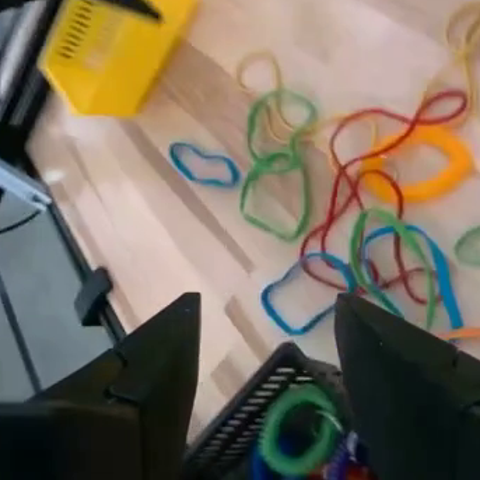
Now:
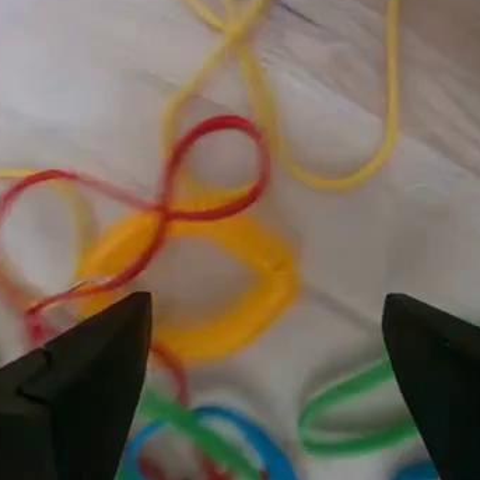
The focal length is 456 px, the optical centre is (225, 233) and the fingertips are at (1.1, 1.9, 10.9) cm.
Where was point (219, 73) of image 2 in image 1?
[452, 72]
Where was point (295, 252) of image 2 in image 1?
[475, 153]
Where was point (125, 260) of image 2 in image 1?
[389, 146]
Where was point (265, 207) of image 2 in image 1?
[465, 131]
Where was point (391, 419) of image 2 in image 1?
out of view
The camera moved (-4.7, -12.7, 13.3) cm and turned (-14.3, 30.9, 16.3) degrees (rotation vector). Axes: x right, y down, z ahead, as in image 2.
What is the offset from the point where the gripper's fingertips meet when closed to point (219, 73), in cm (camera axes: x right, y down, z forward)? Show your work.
Match in image 1: (452, 72)
Lens distortion: small
Corrected for the turn = (452, 72) rotated by (14.3, -30.9, -16.3) degrees = (131, -78)
Disparity in y = -78 - 73 = -151 px
Pixels from centre = -78 - 233 = -311 px
Depth = (focal length * move down - pixels from centre * move ahead) / disparity = (456 * (-12.7) - (-311) * 13.3) / (-151) = (-5791.2 - (-4136.3)) / (-151) = -1654.9 / (-151) = 11.0 cm
Right of the camera = (x - centre x) * depth / focal length = (219 - 225) * 11.0 / 456 = -0.1 cm
Down from the camera = (y - centre y) * depth / focal length = (73 - 233) * 11.0 / 456 = -3.9 cm
Offset = (right, down, depth) - fingertips = (-0.1, -3.9, 11.0) - (1.1, 1.9, 10.9) = (-1.2, -5.8, 0.1) cm
Between the fingers? no
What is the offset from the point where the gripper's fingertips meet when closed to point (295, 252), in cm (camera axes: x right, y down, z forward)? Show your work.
Match in image 1: (475, 153)
Lens distortion: small
Corrected for the turn = (475, 153) rotated by (14.3, -30.9, -16.3) degrees = (172, 11)
Disparity in y = 11 - 252 = -241 px
Pixels from centre = 11 - 233 = -222 px
Depth = (focal length * move down - pixels from centre * move ahead) / disparity = (456 * (-12.7) - (-222) * 13.3) / (-241) = (-5791.2 - (-2952.6)) / (-241) = -2838.6 / (-241) = 11.8 cm
Right of the camera = (x - centre x) * depth / focal length = (295 - 225) * 11.8 / 456 = 1.8 cm
Down from the camera = (y - centre y) * depth / focal length = (252 - 233) * 11.8 / 456 = 0.5 cm
Offset = (right, down, depth) - fingertips = (1.8, 0.5, 11.8) - (1.1, 1.9, 10.9) = (0.7, -1.4, 0.9) cm
Between the fingers? maybe
